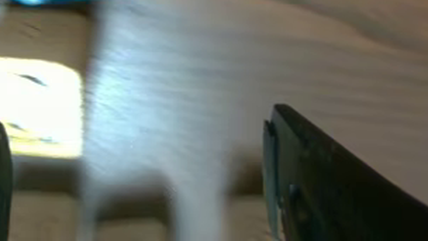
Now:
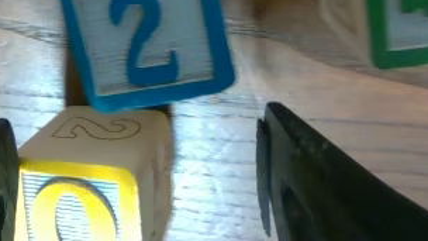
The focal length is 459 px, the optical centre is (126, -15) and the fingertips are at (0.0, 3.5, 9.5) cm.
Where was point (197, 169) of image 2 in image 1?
[107, 69]
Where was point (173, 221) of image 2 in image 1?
[88, 114]
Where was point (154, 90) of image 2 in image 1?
out of view
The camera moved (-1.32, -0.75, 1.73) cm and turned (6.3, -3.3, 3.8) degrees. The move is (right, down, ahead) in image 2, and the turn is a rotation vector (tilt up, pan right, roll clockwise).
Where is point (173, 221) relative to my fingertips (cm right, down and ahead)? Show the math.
Match in image 1: (88, 114)
Lens distortion: small
Without the rotation = (88, 114) rotated by (-6.3, 3.3, -3.8) degrees = (124, 171)
Parallax in y = 171 − 221 = -50 px
Pixels from centre = 171 − (-15) = 186 px
Depth = (focal length × move down − pixels from centre × move ahead) / parallax = (459 × (-0.75) − 186 × 1.73) / (-50) = (-344.25 − 321.78) / (-50) = -666.03 / (-50) = 13.3 cm
Right of the camera = (x − centre x) × depth / focal length = (173 − 126) × 13.3 / 459 = 1.4 cm
Down from the camera = (y − centre y) × depth / focal length = (221 − (-15)) × 13.3 / 459 = 6.8 cm
From the fingertips = (right, down, depth) − fingertips = (1.4, 6.8, 13.3) − (0.0, 3.5, 9.5) = (1.4, 3.3, 3.8) cm
Between the fingers? no
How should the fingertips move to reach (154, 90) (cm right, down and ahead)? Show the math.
Match in image 1: out of view, so can't triangulate
Depth by eye ≈ 8.9 cm
Right of the camera = (x − centre x) × depth / focal length = (154 − 126) × 8.9 / 459 = 0.5 cm
Down from the camera = (y − centre y) × depth / focal length = (90 − (-15)) × 8.9 / 459 = 2.0 cm
From the fingertips = (right, down, depth) − fingertips = (0.5, 2.0, 8.9) − (0.0, 3.5, 9.5) = (0.5, -1.5, -0.6) cm
Between the fingers? maybe
